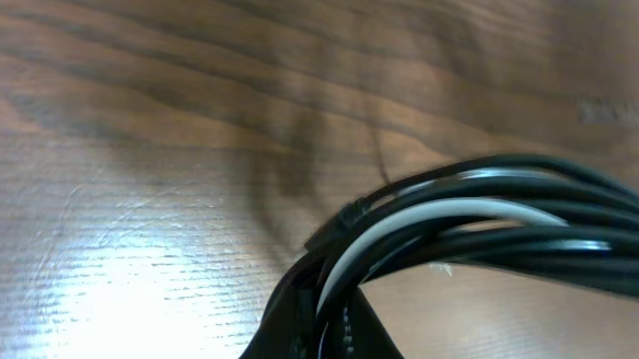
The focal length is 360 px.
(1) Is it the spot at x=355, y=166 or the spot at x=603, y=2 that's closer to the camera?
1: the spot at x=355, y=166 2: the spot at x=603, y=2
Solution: 1
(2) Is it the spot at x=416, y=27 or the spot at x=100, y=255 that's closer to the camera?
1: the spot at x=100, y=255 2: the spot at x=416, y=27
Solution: 1
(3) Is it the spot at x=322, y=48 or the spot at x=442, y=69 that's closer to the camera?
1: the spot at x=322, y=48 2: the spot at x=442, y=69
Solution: 1
